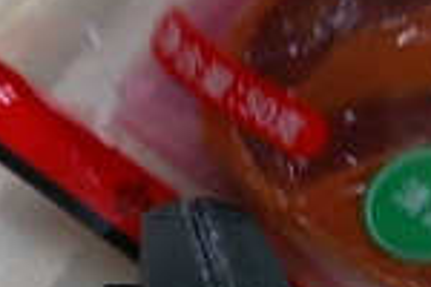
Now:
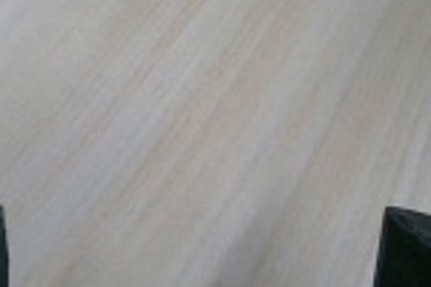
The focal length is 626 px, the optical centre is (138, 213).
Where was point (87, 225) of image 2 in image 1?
out of view
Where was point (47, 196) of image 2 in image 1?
hidden
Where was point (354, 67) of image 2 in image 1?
out of view
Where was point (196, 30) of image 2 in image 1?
hidden
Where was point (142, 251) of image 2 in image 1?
out of view
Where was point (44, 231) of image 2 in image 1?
out of view
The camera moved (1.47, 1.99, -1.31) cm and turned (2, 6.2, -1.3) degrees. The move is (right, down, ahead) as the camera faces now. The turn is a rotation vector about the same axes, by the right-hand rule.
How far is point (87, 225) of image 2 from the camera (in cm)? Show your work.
In image 1: out of view, so can't triangulate
Estimated depth ≈ 13.3 cm
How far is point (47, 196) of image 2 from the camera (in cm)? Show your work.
In image 1: hidden, so can't triangulate
Estimated depth ≈ 13.4 cm
